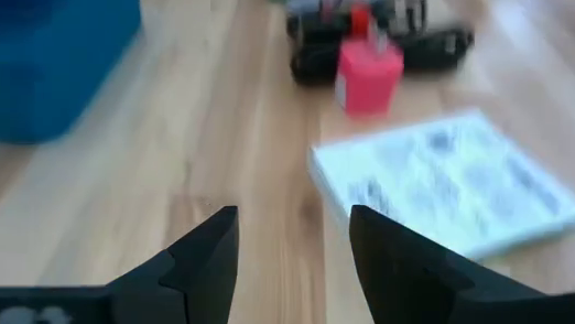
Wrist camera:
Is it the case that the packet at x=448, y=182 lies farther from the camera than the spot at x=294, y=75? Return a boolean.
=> False
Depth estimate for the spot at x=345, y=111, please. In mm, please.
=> 249 millimeters.
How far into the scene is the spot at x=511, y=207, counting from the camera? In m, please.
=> 0.188 meters.
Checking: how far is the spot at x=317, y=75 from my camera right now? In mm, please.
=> 259 millimeters.
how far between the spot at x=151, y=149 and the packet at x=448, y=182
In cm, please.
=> 17.2 centimeters.
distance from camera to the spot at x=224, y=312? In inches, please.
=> 3.2 inches.
